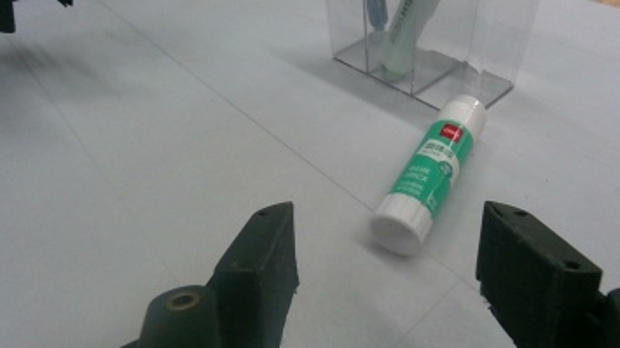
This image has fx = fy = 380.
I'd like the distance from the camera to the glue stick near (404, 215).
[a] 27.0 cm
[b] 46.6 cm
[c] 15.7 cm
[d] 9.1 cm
c
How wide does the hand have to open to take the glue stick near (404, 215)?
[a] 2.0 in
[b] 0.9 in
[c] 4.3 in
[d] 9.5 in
b
